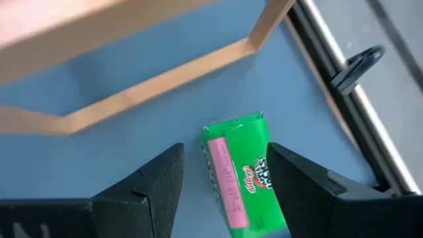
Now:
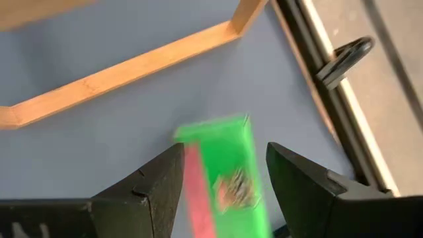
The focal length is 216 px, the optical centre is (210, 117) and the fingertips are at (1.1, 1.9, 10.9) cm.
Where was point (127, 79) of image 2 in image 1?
[159, 91]
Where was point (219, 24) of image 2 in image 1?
[238, 41]
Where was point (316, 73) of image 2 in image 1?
[330, 80]
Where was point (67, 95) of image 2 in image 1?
[108, 106]
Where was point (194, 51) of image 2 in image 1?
[218, 65]
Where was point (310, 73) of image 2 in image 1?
[324, 81]
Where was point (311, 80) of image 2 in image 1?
[326, 87]
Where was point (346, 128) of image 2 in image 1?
[363, 132]
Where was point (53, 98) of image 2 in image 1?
[97, 109]
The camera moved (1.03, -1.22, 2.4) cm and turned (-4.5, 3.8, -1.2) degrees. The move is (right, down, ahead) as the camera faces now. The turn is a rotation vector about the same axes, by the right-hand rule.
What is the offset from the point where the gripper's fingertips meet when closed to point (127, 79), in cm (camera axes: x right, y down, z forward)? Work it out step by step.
In image 1: (159, 91)
Lens distortion: small
Corrected for the turn = (159, 91) rotated by (4.5, -3.8, 1.2) degrees = (144, 72)
Shift in x = 144 − 127 = 17 px
Pixels from centre = 144 − 210 = -66 px
Depth = (focal length × move right − pixels from centre × move ahead) ÷ shift = (216 × 1.03 − (-66) × 2.4) ÷ 17 = (222.48 − (-158.4)) ÷ 17 = 380.88 ÷ 17 = 22.4 cm
Right of the camera = (x − centre x) × depth ÷ focal length = (127 − 210) × 22.4 ÷ 216 = -8.6 cm
Down from the camera = (y − centre y) × depth ÷ focal length = (79 − 117) × 22.4 ÷ 216 = -3.9 cm
From the fingertips = (right, down, depth) − fingertips = (-8.6, -3.9, 22.4) − (1.1, 1.9, 10.9) = (-9.7, -5.8, 11.5) cm
Between the fingers? no
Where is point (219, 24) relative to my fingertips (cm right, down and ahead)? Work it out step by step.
In image 1: (238, 41)
Lens distortion: small
Corrected for the turn = (238, 41) rotated by (4.5, -3.8, 1.2) degrees = (226, 22)
Shift in x = 226 − 219 = 7 px, too small to triangulate
Depth ≈ 23.7 cm
Right of the camera = (x − centre x) × depth ÷ focal length = (219 − 210) × 23.7 ÷ 216 = 1.0 cm
Down from the camera = (y − centre y) × depth ÷ focal length = (24 − 117) × 23.7 ÷ 216 = -10.2 cm
From the fingertips = (right, down, depth) − fingertips = (1.0, -10.2, 23.7) − (1.1, 1.9, 10.9) = (-0.1, -12.1, 12.8) cm
Between the fingers? no
